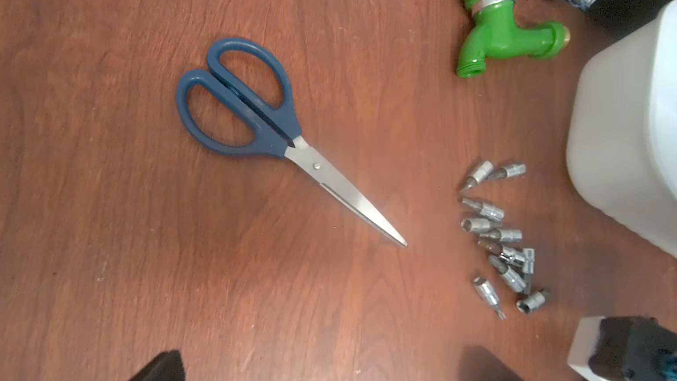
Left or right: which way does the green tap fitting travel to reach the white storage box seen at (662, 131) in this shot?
Right.
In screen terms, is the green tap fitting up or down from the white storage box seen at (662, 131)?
Up.
